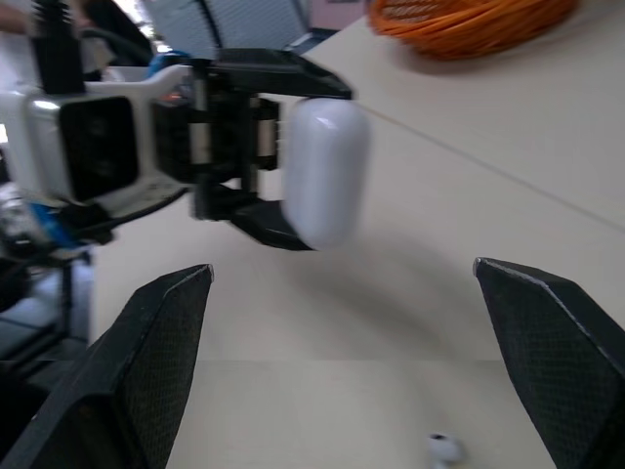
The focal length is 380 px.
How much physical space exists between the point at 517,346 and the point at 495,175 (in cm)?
26.3

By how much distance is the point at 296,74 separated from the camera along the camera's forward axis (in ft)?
0.457

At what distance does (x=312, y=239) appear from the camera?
0.470 feet

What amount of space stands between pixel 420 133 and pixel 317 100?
28.7cm

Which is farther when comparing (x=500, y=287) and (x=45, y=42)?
(x=45, y=42)

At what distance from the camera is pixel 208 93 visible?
17.1cm

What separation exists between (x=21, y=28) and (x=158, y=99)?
52 mm

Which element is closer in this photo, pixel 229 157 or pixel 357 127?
pixel 357 127

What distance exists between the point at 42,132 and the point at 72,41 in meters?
0.037

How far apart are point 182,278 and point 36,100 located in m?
0.117

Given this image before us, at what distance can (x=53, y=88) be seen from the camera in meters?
0.146

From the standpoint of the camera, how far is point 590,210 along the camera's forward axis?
25.4cm

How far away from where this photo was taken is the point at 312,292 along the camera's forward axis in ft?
0.979

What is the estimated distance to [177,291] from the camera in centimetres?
8.0

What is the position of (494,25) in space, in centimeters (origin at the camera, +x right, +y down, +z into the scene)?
(19.0, -22.1, 39.6)

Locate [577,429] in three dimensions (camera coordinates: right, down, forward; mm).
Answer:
(45, 33, 64)

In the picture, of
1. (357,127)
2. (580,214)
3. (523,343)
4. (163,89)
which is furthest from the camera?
(580,214)

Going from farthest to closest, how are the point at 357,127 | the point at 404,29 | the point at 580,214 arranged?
1. the point at 404,29
2. the point at 580,214
3. the point at 357,127

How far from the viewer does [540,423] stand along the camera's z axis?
7.4cm

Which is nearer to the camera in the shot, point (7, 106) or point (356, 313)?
point (7, 106)

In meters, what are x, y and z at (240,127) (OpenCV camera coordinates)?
(-0.035, -0.053, 0.184)

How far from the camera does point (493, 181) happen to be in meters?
0.308

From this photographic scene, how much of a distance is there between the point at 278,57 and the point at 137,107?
2.69 inches
